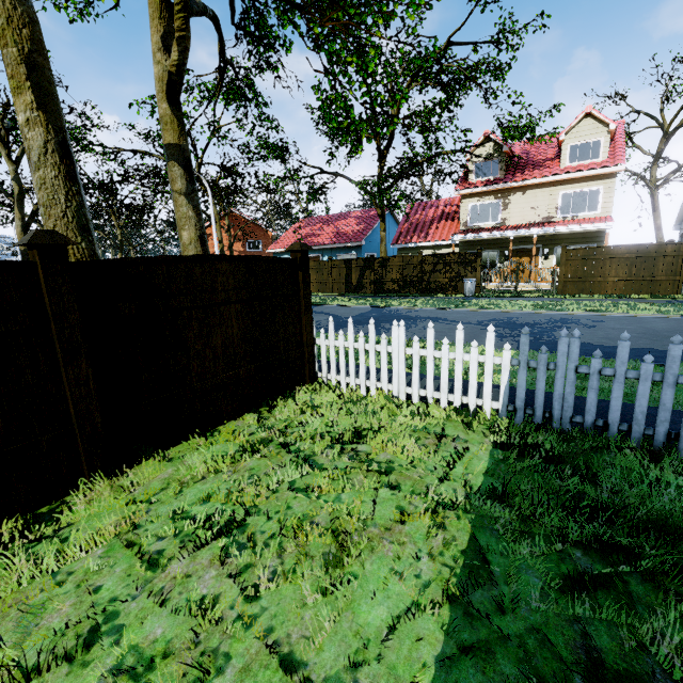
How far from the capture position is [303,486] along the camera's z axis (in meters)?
3.05

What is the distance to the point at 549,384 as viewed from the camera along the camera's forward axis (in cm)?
541

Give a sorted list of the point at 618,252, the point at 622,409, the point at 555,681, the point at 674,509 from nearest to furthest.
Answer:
the point at 555,681
the point at 674,509
the point at 622,409
the point at 618,252

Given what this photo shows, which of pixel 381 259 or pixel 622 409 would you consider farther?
pixel 381 259

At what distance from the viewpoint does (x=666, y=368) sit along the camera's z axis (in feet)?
10.8

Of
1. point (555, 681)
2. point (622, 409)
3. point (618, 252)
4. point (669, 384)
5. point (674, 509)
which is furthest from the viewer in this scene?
point (618, 252)

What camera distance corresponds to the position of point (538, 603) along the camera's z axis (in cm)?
189

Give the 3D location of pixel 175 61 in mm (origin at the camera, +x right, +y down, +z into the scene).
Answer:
(-4924, -8312, 10133)

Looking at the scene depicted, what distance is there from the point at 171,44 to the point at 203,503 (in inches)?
529

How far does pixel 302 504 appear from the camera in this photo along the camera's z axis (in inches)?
111

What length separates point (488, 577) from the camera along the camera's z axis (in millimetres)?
2025

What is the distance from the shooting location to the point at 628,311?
40.9ft

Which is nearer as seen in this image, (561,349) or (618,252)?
(561,349)

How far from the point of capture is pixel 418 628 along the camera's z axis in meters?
1.81

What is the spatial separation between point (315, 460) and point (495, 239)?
22.3m

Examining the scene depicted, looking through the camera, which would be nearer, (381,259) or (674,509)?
(674,509)

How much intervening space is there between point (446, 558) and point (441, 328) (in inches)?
373

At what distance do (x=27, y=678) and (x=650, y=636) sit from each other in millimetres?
3065

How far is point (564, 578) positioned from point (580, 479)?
1.27m

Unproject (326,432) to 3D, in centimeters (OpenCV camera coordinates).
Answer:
(-18, 109, 407)

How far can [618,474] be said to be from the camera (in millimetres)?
2943

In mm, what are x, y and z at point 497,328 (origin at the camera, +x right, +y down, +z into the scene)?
(4914, -419, 10734)

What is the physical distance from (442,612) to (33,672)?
6.81ft
